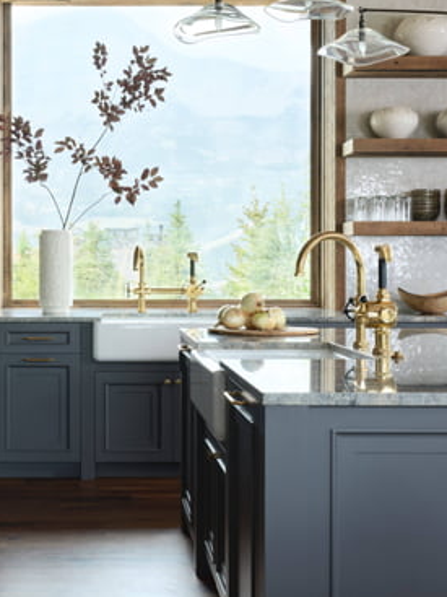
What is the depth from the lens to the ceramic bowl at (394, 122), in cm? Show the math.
Edges: (367, 122), (419, 122)
Real size across the view: about 29.6 cm
Size in the image = 419 - 367 = 52 px
Focal length: about 900 px
Depth = focal length * real size / size in the image = 900 * 29.6 / 52 = 512.3 cm
